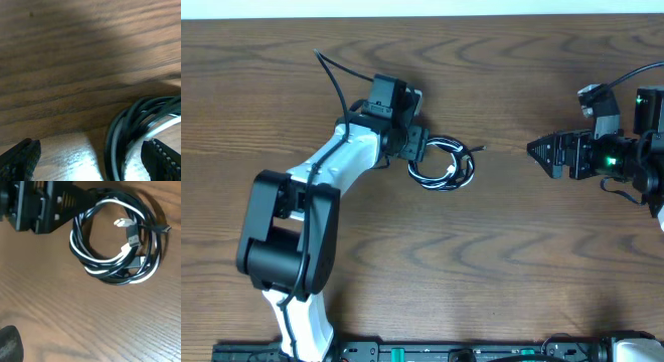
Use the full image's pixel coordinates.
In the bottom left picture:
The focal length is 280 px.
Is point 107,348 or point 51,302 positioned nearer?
point 107,348

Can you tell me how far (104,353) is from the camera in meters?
0.349

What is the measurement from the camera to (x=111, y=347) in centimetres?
34.4

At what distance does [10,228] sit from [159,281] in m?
0.307

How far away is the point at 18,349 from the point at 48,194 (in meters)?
0.227

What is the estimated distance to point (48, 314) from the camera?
419mm

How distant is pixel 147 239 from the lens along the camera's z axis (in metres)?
0.323

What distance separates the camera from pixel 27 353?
1.428 ft

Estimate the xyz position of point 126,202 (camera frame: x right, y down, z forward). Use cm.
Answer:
(4.5, -8.6, 33.7)

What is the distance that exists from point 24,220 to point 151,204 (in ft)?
0.498

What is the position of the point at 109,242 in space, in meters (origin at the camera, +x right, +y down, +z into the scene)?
(0.026, -0.039, 0.368)

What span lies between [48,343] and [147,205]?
237mm

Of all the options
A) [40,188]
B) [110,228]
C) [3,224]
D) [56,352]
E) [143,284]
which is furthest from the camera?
[3,224]

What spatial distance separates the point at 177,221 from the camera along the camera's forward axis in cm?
30.9

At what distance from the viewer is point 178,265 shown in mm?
301

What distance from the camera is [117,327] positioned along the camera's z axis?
0.342 meters

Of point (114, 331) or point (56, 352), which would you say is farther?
point (56, 352)

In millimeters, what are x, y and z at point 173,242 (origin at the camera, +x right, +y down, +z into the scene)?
(97, -34, 309)

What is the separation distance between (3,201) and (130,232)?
0.143 m

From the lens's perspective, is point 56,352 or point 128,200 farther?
point 56,352

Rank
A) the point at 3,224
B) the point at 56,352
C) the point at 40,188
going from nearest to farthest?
1. the point at 40,188
2. the point at 56,352
3. the point at 3,224

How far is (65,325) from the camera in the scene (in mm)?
396

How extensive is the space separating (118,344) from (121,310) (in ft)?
0.132
